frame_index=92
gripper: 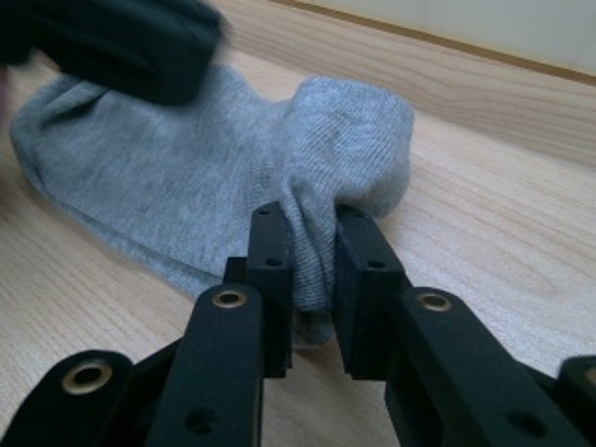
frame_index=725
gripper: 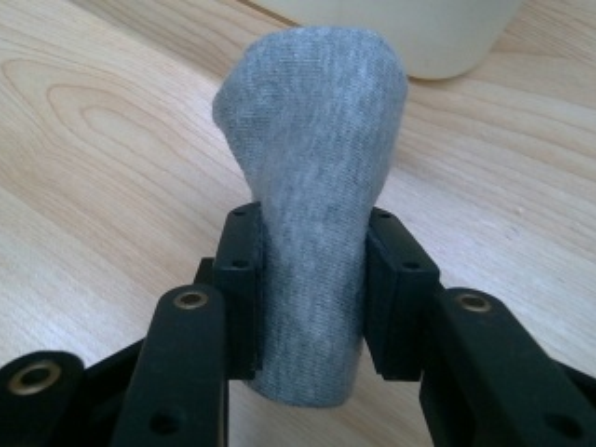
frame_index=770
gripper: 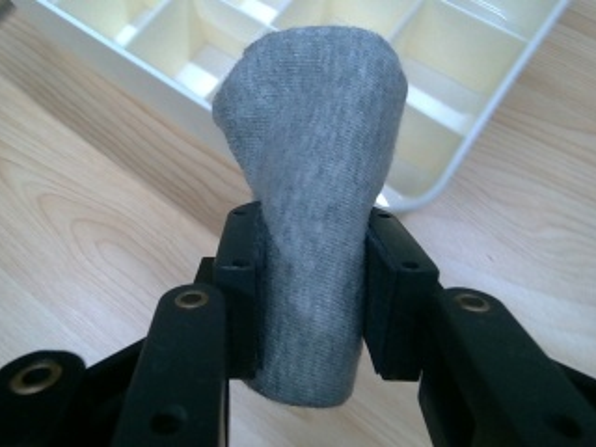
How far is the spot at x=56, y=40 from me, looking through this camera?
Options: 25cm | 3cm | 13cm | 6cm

25cm

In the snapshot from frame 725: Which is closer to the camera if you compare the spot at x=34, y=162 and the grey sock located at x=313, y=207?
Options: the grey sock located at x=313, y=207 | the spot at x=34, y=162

the grey sock located at x=313, y=207

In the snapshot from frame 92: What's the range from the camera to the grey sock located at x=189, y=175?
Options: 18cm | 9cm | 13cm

13cm

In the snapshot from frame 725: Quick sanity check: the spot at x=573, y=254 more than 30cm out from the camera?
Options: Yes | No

No

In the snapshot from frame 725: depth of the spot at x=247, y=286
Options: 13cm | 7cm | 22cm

7cm

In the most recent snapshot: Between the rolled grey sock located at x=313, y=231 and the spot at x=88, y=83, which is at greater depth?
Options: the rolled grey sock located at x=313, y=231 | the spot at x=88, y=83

the spot at x=88, y=83

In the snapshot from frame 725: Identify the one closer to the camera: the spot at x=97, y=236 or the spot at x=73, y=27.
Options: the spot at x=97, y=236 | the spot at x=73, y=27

the spot at x=97, y=236

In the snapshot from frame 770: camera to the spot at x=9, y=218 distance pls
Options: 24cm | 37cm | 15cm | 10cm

24cm

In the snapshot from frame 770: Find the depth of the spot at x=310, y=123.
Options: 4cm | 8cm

8cm

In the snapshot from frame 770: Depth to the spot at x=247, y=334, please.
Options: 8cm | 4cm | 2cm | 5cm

8cm

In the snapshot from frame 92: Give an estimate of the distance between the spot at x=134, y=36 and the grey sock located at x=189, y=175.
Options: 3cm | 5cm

5cm

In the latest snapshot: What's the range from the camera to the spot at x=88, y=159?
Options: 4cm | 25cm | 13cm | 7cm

25cm

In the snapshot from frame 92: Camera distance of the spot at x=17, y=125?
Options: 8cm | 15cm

15cm

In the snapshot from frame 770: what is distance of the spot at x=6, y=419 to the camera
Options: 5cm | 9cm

5cm

